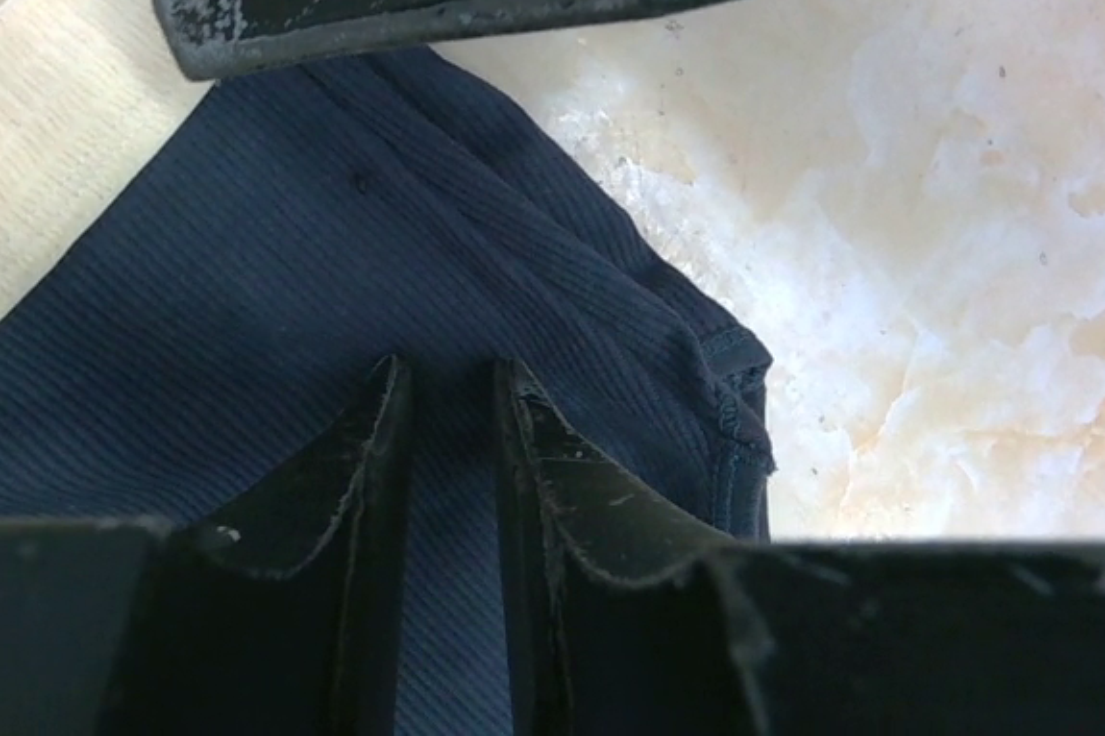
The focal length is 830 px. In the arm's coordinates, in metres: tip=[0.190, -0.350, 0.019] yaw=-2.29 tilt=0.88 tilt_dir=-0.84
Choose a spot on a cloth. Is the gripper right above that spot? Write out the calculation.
Cloth: pixel (362, 218)
Spot straight below the gripper: (451, 382)
Offset right in the image: about -0.016 m
Offset up in the image: about 0.029 m
Image right, in the arm's axes = (cos(yaw), sin(yaw)) = (cos(-2.29), sin(-2.29)) = (-0.659, -0.752)
Image up, in the arm's axes = (-sin(yaw), cos(yaw)) = (0.752, -0.659)
Move = offset right * image right + offset up * image up = -0.016 * (-0.659, -0.752) + 0.029 * (0.752, -0.659) = (0.032, -0.007) m
New position = tip + move = (0.190, -0.350) + (0.032, -0.007) = (0.222, -0.357) m
Length of the move = sqrt(0.032^2 + (-0.007)^2) = 0.033 m
Lined up (within 0.02 m)? 0.033 >= 0.02, so no
